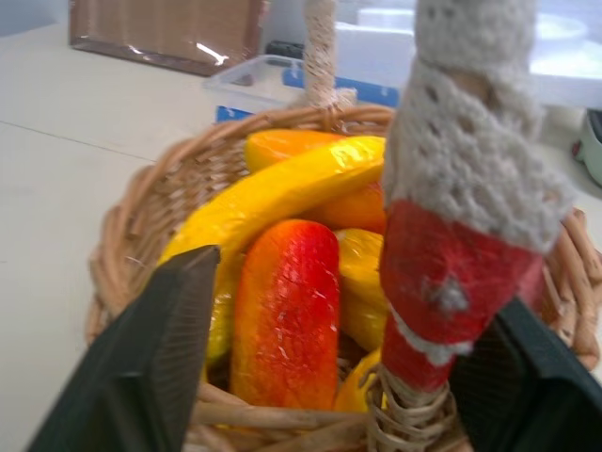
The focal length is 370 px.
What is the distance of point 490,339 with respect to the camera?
6.7 cm

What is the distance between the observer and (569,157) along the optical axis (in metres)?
0.430

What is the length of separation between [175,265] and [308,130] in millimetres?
154

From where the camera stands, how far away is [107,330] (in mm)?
64

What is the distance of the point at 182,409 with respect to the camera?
6.9cm

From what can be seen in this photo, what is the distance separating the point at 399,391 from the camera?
0.237ft

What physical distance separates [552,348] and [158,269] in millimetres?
76

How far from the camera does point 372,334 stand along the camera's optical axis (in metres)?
0.177

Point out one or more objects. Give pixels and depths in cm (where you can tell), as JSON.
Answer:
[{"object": "cloth-wrapped handle", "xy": [442, 282]}, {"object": "orange-red mango", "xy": [287, 311], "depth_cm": 15.1}]

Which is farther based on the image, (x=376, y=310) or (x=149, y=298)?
(x=376, y=310)

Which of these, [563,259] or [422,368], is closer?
[422,368]

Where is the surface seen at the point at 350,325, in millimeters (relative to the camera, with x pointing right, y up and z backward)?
(27, -49, -183)

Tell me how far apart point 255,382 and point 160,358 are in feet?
0.293

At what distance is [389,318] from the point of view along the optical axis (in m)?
0.066

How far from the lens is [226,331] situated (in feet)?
0.532

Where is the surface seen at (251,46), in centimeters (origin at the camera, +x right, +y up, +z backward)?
(-6.5, 26.1, -53.9)

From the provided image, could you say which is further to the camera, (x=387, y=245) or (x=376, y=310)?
(x=376, y=310)

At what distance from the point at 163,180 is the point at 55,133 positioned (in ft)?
0.834
